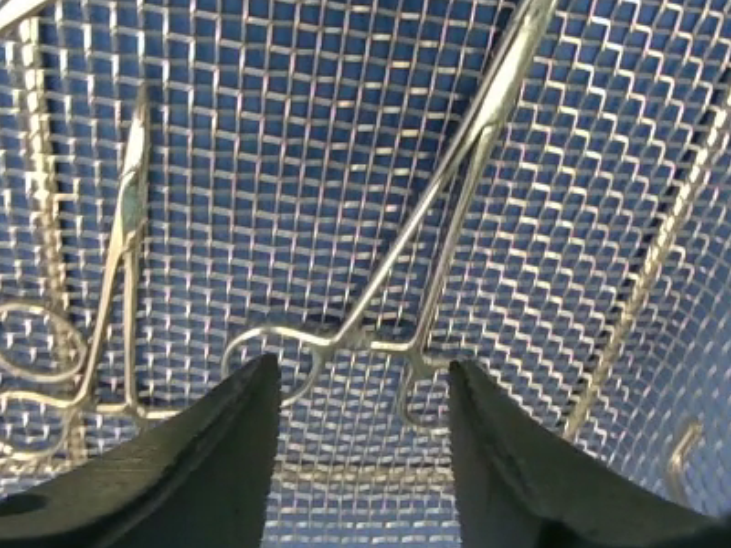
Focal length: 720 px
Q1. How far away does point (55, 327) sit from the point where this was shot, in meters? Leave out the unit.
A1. 0.188

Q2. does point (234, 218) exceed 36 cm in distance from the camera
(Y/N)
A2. N

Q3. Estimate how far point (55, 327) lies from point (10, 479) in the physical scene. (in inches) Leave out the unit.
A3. 2.6

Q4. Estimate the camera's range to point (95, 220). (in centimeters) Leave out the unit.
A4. 17.0

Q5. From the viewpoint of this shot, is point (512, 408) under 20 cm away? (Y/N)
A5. Y

